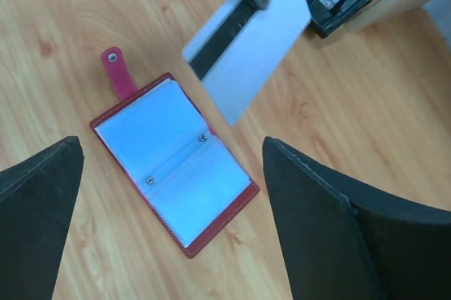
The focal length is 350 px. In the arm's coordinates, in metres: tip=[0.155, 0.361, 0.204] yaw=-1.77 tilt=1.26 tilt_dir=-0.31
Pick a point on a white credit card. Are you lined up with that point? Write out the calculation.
White credit card: at (236, 50)
Where the gripper would land if it went straight down: (101, 196)
Gap right in the image ~ 0.032 m
Gap up in the image ~ 0.046 m
Image right, in the arm's axes = (cos(yaw), sin(yaw)) = (cos(-1.77), sin(-1.77)) = (-0.198, -0.980)
Image up, in the arm's axes = (-sin(yaw), cos(yaw)) = (0.980, -0.198)
Move = gap right * image right + gap up * image up = 0.032 * (-0.198, -0.980) + 0.046 * (0.980, -0.198) = (0.039, -0.040) m
Goal = tip + move = (0.155, 0.361) + (0.039, -0.040) = (0.194, 0.321) m
Length of the move = sqrt(0.039**2 + (-0.040)**2) = 0.056 m
Lined up (within 0.02 m)? 0.056 >= 0.02, so no
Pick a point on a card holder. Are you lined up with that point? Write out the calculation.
Card holder: at (195, 186)
Where the gripper would land if it went straight down: (101, 196)
Gap right in the image ~ 0.088 m
Gap up in the image ~ 0.012 m
Image right, in the arm's axes = (cos(yaw), sin(yaw)) = (cos(-1.77), sin(-1.77)) = (-0.198, -0.980)
Image up, in the arm's axes = (-sin(yaw), cos(yaw)) = (0.980, -0.198)
Move = gap right * image right + gap up * image up = 0.088 * (-0.198, -0.980) + 0.012 * (0.980, -0.198) = (-0.006, -0.089) m
Goal = tip + move = (0.155, 0.361) + (-0.006, -0.089) = (0.149, 0.272) m
Length of the move = sqrt((-0.006)**2 + (-0.089)**2) = 0.089 m
Lined up (within 0.02 m)? 0.089 >= 0.02, so no
